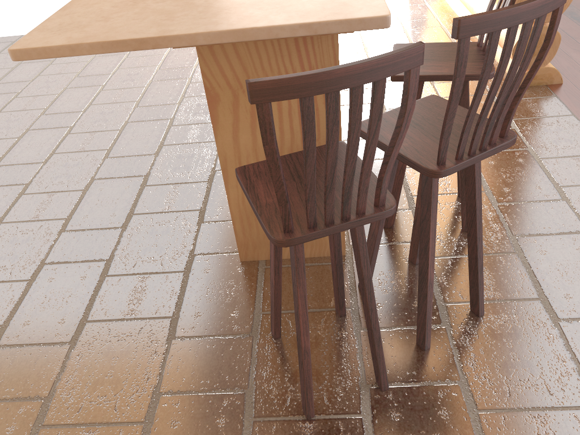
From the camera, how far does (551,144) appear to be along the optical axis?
3159 millimetres

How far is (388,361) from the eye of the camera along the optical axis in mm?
2013

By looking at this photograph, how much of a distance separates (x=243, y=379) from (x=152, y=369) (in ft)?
1.29

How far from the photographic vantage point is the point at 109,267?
2.63 m

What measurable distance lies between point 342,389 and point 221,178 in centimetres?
169

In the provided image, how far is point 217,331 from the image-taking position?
2.21 meters

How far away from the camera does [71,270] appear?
2.63m

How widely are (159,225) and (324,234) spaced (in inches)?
67.8

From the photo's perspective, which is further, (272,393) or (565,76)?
(565,76)

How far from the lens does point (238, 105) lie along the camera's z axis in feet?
6.69

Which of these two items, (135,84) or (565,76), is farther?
(135,84)

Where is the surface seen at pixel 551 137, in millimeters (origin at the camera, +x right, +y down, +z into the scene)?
(1679, -515, 3227)

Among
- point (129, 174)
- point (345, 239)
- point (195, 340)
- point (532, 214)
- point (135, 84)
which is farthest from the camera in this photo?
point (135, 84)

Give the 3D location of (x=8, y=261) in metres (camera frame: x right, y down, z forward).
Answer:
(-1.54, 0.24, 2.74)

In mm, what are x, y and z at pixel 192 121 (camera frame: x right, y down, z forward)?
(-753, -744, 3894)

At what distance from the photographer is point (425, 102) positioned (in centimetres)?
190

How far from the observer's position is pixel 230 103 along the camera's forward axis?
203 cm

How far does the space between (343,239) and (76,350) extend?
4.32ft

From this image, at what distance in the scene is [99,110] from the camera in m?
4.23

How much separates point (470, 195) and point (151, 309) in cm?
150

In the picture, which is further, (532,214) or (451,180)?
(451,180)

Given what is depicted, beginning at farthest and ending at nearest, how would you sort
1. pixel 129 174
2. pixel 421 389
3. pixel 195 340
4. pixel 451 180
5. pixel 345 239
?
pixel 129 174 > pixel 451 180 > pixel 345 239 > pixel 195 340 > pixel 421 389

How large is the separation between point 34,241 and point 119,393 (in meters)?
1.28
